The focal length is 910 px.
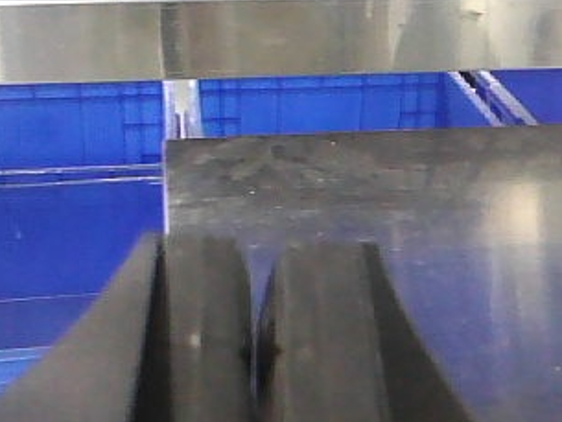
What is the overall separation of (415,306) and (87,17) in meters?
0.29

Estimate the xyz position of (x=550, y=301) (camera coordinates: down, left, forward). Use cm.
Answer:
(4.6, -14.0, 49.3)

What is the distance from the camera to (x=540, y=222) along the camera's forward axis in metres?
0.57

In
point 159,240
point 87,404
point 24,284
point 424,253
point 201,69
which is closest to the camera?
point 87,404

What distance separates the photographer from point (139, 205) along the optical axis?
1128 millimetres

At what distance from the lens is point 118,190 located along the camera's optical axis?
1.12m

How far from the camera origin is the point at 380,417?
3.39 inches

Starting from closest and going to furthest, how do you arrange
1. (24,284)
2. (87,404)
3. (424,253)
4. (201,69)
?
(87,404)
(424,253)
(201,69)
(24,284)

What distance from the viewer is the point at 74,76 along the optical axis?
23.83 inches

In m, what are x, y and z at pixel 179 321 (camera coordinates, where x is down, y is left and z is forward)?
(0.012, 0.011, 0.101)

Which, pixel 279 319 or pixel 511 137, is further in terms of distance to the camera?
pixel 511 137

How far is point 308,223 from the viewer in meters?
0.56

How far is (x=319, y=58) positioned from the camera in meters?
0.63

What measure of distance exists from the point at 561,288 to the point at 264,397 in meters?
0.44

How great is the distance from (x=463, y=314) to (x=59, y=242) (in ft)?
2.50

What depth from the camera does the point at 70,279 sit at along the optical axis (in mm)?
1178

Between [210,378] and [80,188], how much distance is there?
1.05 meters

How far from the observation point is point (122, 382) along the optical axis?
3.28 inches

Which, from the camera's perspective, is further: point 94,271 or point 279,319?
point 94,271

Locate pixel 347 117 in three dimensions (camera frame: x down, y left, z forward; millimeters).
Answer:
(-127, -90, 1234)

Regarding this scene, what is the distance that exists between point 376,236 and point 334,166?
0.09 metres

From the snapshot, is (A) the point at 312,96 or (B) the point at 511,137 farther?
(A) the point at 312,96
